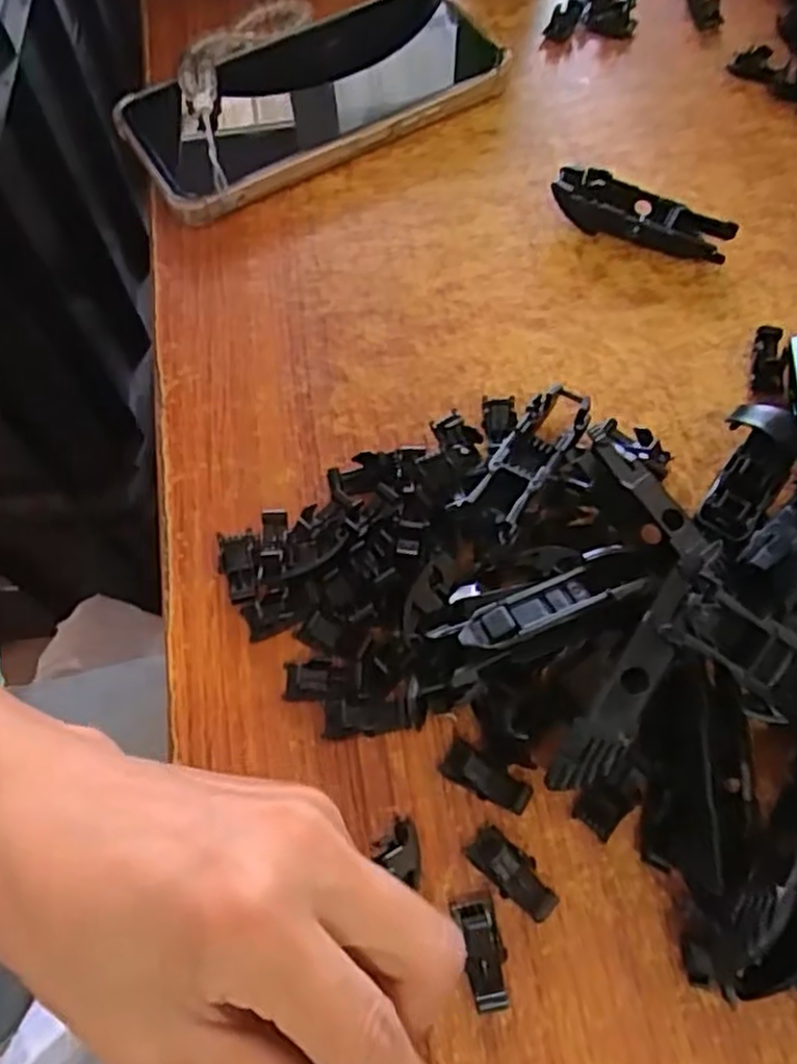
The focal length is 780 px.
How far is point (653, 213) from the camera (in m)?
0.306
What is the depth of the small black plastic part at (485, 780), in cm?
22.5
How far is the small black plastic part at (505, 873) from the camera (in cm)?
21.4
